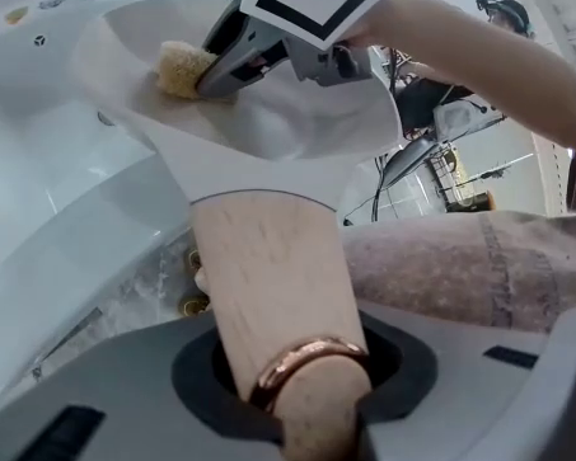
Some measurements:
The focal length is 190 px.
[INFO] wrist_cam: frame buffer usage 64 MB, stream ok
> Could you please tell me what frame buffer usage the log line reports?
64 MB
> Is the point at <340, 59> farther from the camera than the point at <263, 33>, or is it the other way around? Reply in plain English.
The farther one is the point at <340, 59>.
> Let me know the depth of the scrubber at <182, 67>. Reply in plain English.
It's 12.9 centimeters away.
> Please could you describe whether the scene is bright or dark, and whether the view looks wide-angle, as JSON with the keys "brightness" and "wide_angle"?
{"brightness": "bright", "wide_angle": true}
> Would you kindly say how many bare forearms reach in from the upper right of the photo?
One bare forearm reaches in from the upper right.
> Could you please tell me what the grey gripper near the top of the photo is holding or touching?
It is holding or touching a rough, yellowish, sponge-like piece.
